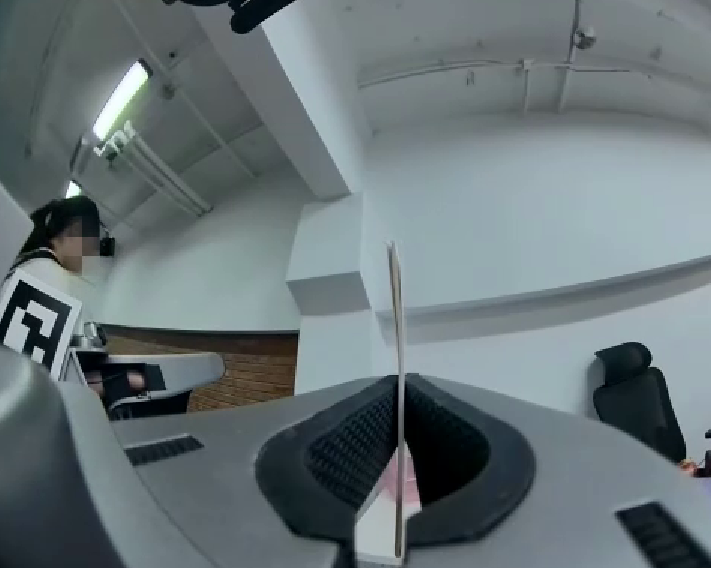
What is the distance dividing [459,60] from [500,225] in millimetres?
1446

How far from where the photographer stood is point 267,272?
5.327 feet

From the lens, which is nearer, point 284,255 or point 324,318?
point 324,318

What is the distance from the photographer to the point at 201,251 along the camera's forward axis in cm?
218.7

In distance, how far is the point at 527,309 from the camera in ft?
3.096

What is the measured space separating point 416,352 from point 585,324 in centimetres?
90.2

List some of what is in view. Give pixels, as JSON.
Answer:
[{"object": "notebook", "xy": [399, 405]}]

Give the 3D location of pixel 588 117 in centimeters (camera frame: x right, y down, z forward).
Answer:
(194.8, -144.2, 99.2)

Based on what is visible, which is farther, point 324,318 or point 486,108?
point 486,108

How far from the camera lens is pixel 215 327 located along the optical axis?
162.8 centimetres

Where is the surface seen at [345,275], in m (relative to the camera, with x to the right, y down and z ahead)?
(-0.046, -0.042, 1.065)

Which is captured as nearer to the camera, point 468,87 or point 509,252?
point 509,252

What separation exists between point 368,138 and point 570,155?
161.1 cm

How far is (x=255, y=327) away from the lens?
1459 mm

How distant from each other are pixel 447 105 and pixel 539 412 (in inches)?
86.69

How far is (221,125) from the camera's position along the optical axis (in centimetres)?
191.2

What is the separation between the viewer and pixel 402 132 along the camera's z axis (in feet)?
5.547

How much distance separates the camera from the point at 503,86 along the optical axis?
1.166 meters
